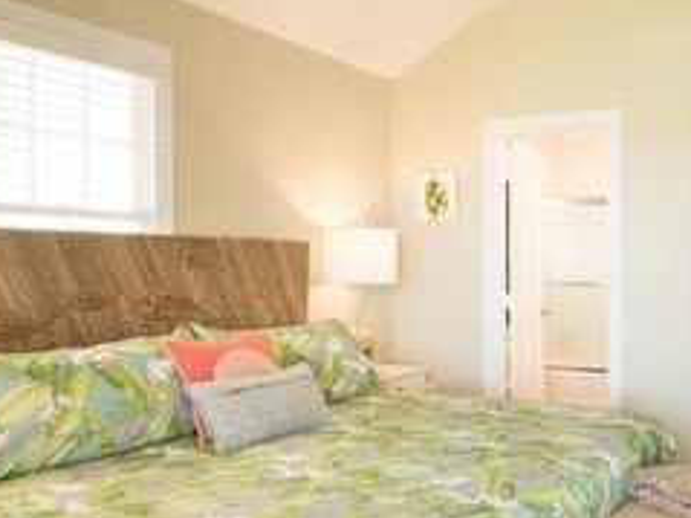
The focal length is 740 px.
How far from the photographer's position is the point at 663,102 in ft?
12.3

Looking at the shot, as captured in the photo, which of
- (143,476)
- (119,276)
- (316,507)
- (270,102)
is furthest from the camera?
(270,102)

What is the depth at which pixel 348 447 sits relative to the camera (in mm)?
2536

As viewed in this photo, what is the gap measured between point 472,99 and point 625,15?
3.51ft

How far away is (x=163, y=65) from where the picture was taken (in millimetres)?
3709

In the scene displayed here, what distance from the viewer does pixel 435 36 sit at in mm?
4611

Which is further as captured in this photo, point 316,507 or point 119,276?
point 119,276

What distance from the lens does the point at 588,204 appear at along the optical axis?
20.5 ft

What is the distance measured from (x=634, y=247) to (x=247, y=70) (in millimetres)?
2225

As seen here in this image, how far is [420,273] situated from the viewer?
477 centimetres

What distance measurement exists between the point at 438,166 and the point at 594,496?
2956 mm

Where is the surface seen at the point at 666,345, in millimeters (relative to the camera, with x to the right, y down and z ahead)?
(1740, 474, 3715)

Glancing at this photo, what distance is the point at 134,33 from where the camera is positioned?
3627 mm

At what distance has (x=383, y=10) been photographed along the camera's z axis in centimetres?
424

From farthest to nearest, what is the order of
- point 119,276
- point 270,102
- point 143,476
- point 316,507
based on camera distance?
point 270,102 > point 119,276 > point 143,476 > point 316,507

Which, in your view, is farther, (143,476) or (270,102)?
(270,102)

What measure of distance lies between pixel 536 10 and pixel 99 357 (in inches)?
117

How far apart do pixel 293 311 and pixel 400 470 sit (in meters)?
2.01

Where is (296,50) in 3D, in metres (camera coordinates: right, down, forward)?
(-0.20, -1.14, 4.31)

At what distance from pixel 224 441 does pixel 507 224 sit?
2.39 metres

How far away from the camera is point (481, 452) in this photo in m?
2.32

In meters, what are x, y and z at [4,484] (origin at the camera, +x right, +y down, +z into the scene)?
(-0.87, 0.62, 2.41)

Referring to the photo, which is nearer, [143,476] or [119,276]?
[143,476]
